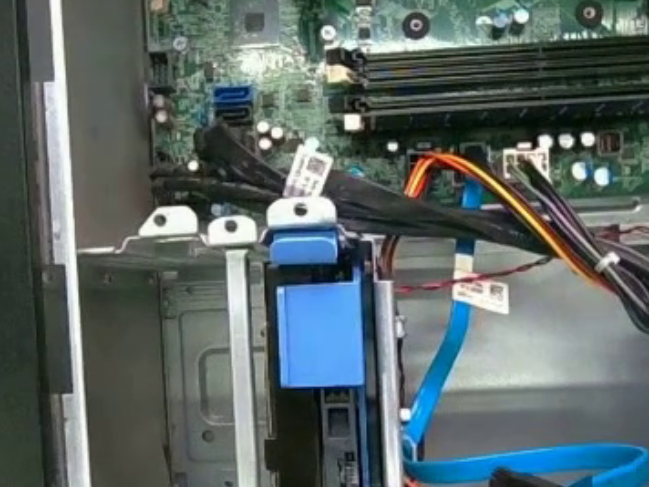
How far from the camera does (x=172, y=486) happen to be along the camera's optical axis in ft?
1.075

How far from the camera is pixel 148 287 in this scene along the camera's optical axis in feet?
1.048

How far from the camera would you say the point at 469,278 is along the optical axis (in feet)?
0.890

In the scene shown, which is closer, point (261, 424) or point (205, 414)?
point (261, 424)

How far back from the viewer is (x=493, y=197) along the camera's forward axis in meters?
0.283

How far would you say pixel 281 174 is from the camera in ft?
0.857

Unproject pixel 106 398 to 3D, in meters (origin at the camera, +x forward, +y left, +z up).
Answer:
(0.248, 0.076, -0.054)

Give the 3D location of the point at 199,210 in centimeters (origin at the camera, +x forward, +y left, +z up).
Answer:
(32.1, 5.5, 1.4)

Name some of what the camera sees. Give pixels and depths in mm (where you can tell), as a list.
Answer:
- blue data cable (622, 473)
- disk (341, 464): 186 mm

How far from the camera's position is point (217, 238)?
18.4 centimetres

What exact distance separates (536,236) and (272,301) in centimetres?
12.5

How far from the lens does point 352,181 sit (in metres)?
0.256

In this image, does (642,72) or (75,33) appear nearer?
(75,33)

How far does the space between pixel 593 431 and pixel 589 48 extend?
0.562 feet

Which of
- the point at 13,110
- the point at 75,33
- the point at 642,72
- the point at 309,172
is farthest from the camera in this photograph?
the point at 642,72

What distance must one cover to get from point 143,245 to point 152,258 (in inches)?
0.90

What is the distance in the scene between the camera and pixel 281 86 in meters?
0.330

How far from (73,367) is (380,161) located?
0.185 metres
